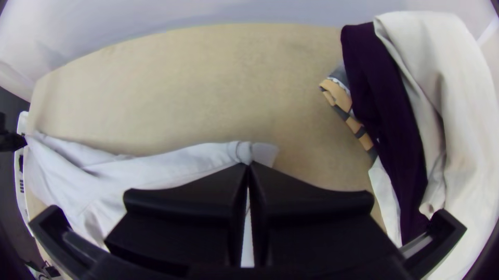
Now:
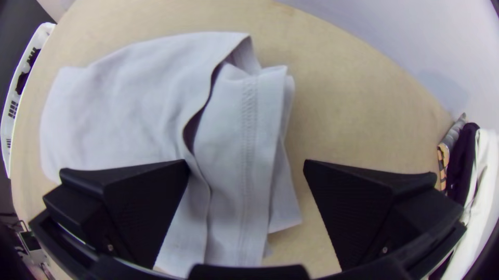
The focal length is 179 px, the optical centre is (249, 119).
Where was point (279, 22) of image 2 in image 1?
[104, 64]
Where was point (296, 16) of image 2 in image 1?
[115, 51]
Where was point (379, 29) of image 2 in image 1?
out of view
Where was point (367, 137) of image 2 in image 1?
[154, 124]
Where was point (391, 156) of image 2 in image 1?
[190, 135]
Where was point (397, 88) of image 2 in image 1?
[204, 52]
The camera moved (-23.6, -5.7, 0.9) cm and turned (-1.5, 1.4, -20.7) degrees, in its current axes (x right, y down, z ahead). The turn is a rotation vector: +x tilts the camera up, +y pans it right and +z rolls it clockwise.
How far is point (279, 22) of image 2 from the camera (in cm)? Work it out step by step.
Match in image 1: (104, 64)
Lens distortion: too large to triangulate
Depth: about 19.7 cm
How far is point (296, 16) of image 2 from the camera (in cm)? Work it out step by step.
Match in image 1: (115, 51)
Lens distortion: too large to triangulate
Depth: about 20.2 cm
